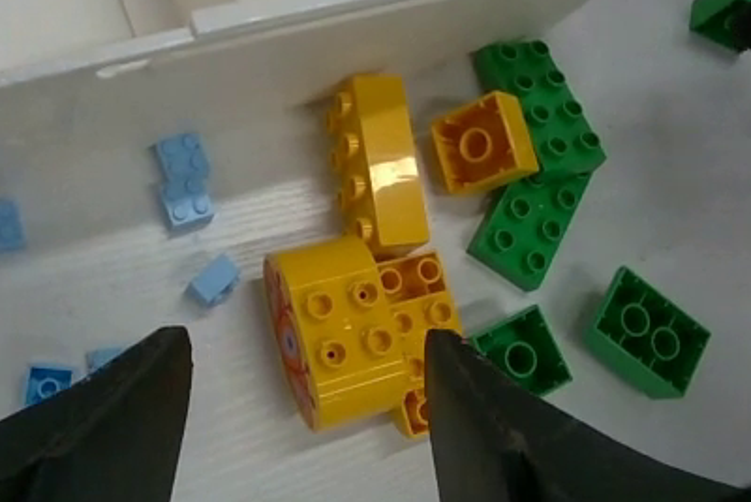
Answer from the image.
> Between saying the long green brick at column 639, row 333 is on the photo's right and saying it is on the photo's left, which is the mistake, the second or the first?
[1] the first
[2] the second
2
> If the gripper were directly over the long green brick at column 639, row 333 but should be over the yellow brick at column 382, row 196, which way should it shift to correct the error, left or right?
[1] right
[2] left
2
